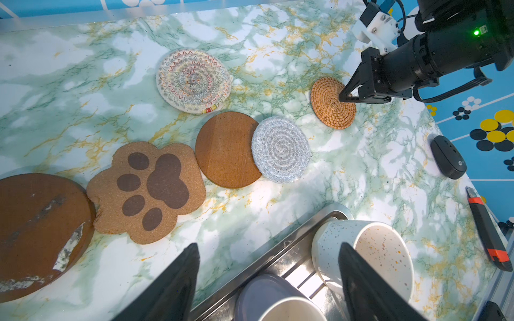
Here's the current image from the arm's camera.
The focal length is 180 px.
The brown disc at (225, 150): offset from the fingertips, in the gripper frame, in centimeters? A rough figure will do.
The TCP reaches the brown disc at (225, 150) after a tool-frame translation of 6 cm to the left, 3 cm down and 17 cm forward.
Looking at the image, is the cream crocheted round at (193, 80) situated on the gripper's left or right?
That's left.
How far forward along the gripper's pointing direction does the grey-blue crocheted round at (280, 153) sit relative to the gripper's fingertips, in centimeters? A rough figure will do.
19 cm from the fingertips.
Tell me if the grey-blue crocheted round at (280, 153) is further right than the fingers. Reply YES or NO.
YES
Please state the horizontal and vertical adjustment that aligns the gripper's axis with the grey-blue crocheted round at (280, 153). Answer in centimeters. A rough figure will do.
The in-plane displacement from the gripper axis to the grey-blue crocheted round at (280, 153) amounts to 2 cm to the right and 4 cm down.
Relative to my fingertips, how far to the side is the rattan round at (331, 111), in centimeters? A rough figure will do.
13 cm to the right to line up with the rattan round at (331, 111).
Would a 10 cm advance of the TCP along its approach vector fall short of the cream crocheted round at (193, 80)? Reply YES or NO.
YES
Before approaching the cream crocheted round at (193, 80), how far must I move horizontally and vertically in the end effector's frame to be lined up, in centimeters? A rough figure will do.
In the gripper's own frame, pointing the fingers straight at the cream crocheted round at (193, 80) calls for a shift of 11 cm to the left and 5 cm up.
